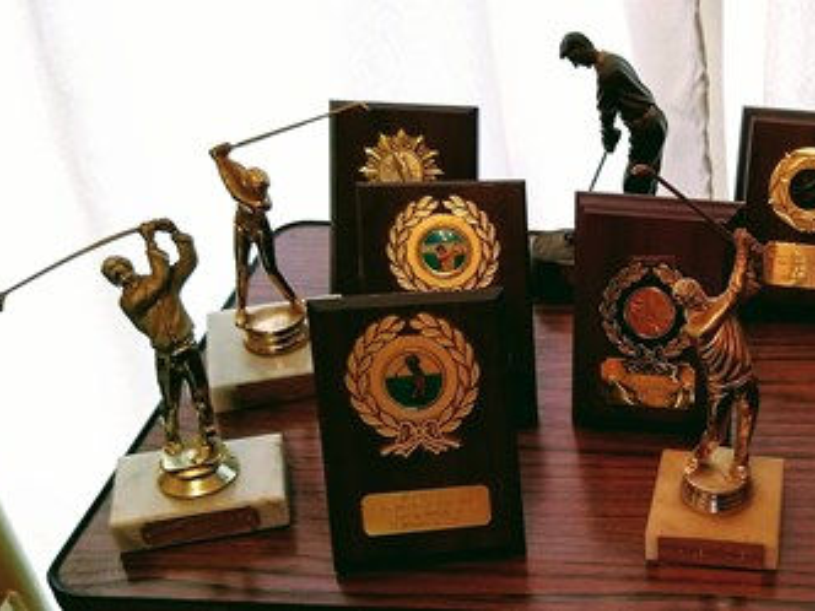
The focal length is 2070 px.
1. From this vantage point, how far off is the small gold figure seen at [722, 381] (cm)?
120 cm.
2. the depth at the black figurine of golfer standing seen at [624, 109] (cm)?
136 cm.
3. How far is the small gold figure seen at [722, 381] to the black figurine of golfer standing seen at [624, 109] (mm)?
241 mm.
